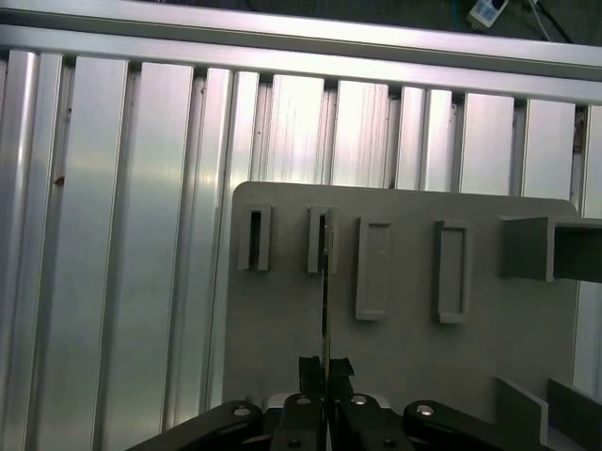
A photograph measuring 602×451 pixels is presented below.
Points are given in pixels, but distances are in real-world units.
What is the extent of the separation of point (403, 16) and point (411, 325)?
1121mm

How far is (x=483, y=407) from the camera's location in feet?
0.711

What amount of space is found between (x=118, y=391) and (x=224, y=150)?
0.514 feet

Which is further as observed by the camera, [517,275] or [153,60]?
[153,60]

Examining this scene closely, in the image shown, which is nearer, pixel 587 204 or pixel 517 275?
pixel 517 275

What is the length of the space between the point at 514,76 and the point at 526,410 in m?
0.194

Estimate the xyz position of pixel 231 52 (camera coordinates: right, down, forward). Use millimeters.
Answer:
(-41, -109, 226)

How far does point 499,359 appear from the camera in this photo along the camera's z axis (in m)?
0.218

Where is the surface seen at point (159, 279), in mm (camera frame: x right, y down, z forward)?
(-83, 29, 221)

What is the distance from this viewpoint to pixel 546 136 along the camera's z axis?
0.755ft

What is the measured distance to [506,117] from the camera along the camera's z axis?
0.753ft

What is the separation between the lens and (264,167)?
0.746 ft

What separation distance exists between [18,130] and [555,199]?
1.075ft

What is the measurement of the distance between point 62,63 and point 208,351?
0.644ft

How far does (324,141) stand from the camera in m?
0.230

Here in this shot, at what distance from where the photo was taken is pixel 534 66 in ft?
0.757

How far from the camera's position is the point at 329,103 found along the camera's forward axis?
0.764ft

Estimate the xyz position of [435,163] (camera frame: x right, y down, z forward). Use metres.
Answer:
(0.083, -0.041, 0.228)

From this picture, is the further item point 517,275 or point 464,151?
point 464,151

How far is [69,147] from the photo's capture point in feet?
0.729

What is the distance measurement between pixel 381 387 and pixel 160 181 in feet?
0.585
